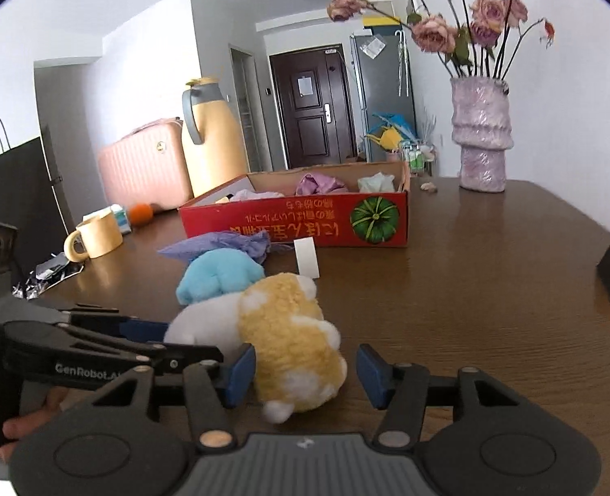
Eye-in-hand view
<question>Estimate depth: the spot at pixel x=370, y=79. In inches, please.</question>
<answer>Its depth is about 107 inches.</answer>
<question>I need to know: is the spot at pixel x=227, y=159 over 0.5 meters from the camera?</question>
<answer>Yep</answer>
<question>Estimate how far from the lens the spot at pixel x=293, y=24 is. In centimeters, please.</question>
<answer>I'd estimate 375 centimeters.</answer>
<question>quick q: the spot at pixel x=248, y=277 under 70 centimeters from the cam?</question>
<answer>Yep</answer>
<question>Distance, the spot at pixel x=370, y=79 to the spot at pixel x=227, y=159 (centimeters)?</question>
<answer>roughly 272 centimeters</answer>
